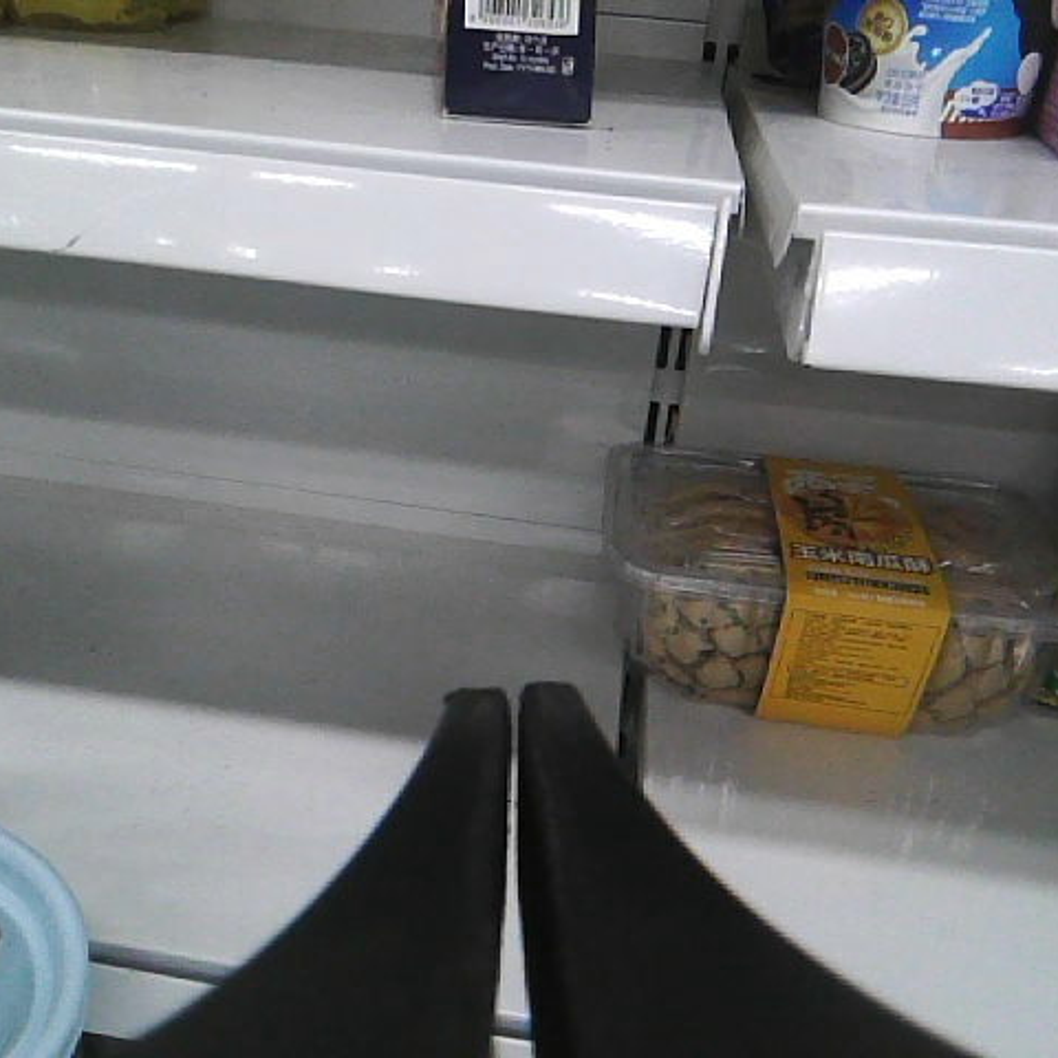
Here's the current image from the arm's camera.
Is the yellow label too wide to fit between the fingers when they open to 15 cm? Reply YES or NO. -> NO
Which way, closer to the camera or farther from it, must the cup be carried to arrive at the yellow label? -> Farther
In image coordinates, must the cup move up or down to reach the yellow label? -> Down
